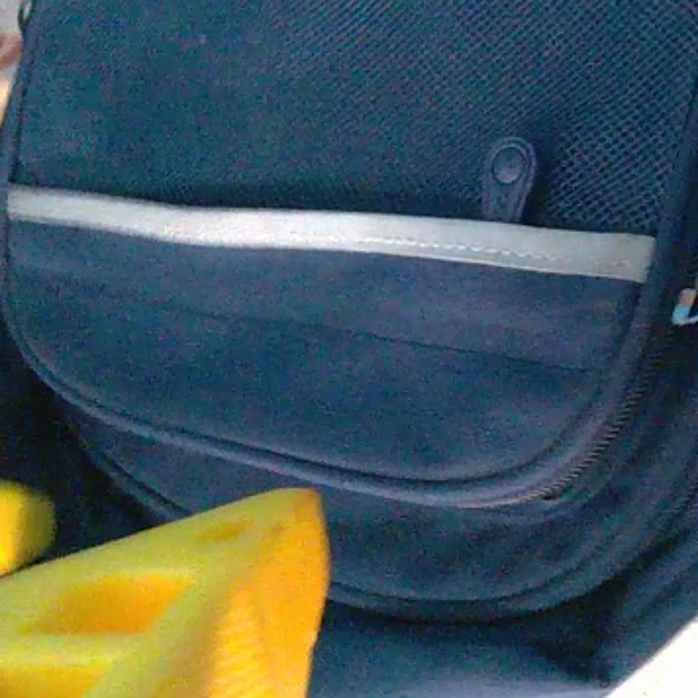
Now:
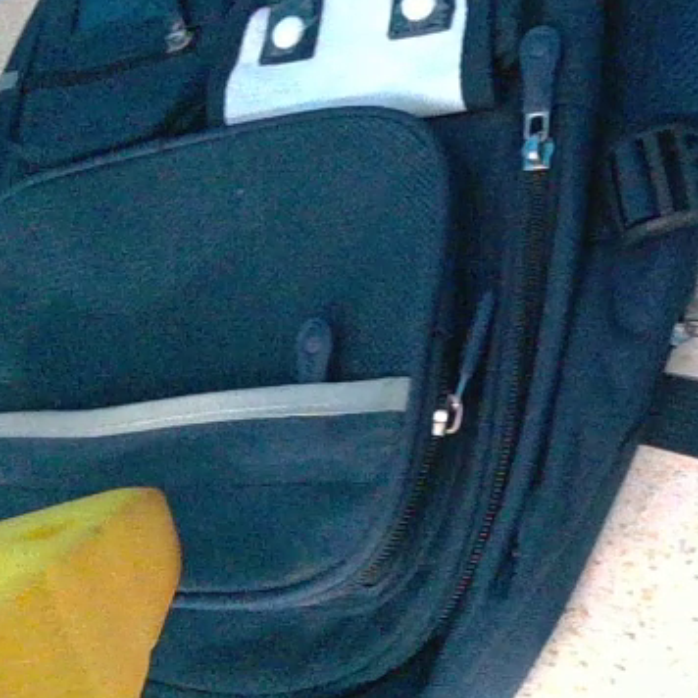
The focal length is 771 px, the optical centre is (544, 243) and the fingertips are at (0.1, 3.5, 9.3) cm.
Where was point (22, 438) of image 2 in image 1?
[105, 231]
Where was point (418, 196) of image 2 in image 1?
out of view
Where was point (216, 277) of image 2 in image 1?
[375, 63]
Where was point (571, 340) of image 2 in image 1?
out of view
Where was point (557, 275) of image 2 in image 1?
out of view
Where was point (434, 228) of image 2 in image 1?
out of view
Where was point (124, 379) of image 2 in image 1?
[241, 176]
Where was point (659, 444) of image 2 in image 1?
out of view
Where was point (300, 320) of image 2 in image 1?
[491, 137]
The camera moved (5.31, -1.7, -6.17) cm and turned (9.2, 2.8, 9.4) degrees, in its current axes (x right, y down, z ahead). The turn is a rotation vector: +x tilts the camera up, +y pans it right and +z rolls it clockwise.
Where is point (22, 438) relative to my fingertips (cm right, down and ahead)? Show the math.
Same point in image 1: (105, 231)
Lens distortion: too large to triangulate
Depth by eye ≈ 26.6 cm
Right of the camera ≈ -18.3 cm
Down from the camera ≈ 6.8 cm
From the fingertips = (right, down, depth) − fingertips = (-18.3, 6.8, 26.6) − (0.1, 3.5, 9.3) = (-18.4, 3.3, 17.3) cm
Is that point where the fingertips would close? no
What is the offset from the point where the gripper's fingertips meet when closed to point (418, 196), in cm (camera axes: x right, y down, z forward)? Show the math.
Same point in image 1: out of view, so can't triangulate
Depth by eye ≈ 23.4 cm
Right of the camera = (x − centre x) × depth ÷ focal length = (418 − 544) × 23.4 ÷ 771 = -3.8 cm
Down from the camera = (y − centre y) × depth ÷ focal length = (196 − 243) × 23.4 ÷ 771 = -1.4 cm
From the fingertips = (right, down, depth) − fingertips = (-3.8, -1.4, 23.4) − (0.1, 3.5, 9.3) = (-3.9, -4.9, 14.1) cm
Is that point where the fingertips would close? no
